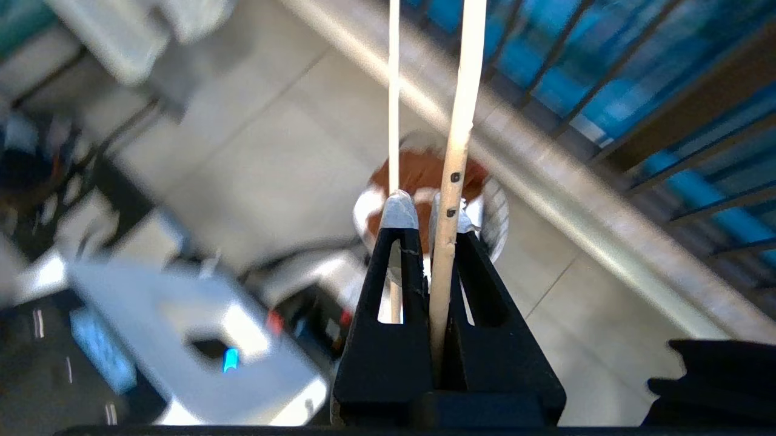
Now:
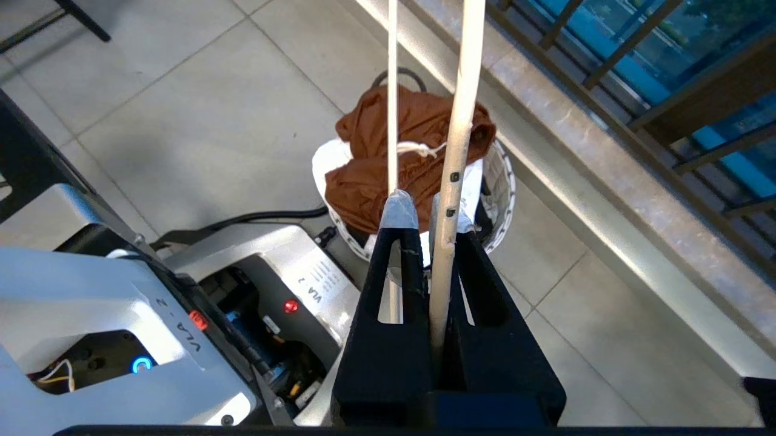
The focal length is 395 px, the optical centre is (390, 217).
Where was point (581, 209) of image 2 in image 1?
[568, 223]
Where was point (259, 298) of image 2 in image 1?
[322, 310]
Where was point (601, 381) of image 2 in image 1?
[596, 362]
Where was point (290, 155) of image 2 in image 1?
[330, 196]
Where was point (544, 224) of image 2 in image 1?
[540, 236]
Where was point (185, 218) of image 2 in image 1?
[255, 252]
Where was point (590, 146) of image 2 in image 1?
[567, 175]
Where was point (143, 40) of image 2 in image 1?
[209, 114]
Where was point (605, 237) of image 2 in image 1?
[589, 244]
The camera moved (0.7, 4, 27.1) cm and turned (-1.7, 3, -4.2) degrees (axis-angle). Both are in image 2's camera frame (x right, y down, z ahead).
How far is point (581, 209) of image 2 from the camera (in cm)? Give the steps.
Same point in image 1: (568, 223)
Lens distortion: small
Corrected for the turn = (568, 223) rotated by (1.7, -3, 4.2) degrees = (543, 223)
Parallax in x = 543 - 581 = -38 px
Pixels from centre = 543 - 390 = 153 px
Depth = (focal length * move right - pixels from centre * move ahead) / parallax = (395 * 0.7 - 153 * 27.1) / (-38) = (276.5 - 4146.3) / (-38) = -3869.8 / (-38) = 101.8 cm
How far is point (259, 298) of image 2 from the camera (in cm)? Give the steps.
Same point in image 1: (322, 310)
Lens distortion: small
Corrected for the turn = (322, 310) rotated by (1.7, -3, 4.2) degrees = (295, 293)
Parallax in x = 295 - 259 = 36 px
Pixels from centre = 295 - 390 = -95 px
Depth = (focal length * move right - pixels from centre * move ahead) / parallax = (395 * 0.7 - (-95) * 27.1) / 36 = (276.5 - (-2574.5)) / 36 = 2851 / 36 = 79.2 cm
